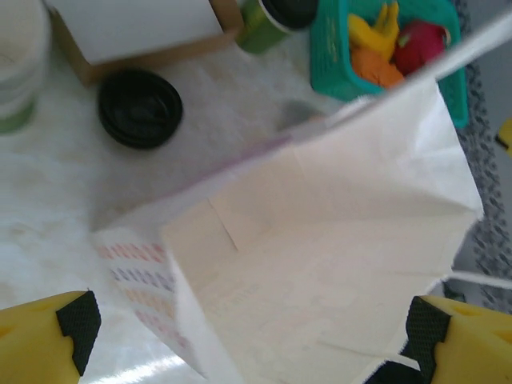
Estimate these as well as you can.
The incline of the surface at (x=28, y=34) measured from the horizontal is 3 deg.
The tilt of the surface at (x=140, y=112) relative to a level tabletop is 11 deg.
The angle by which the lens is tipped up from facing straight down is 34 deg.
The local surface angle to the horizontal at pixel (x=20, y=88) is 90 deg.
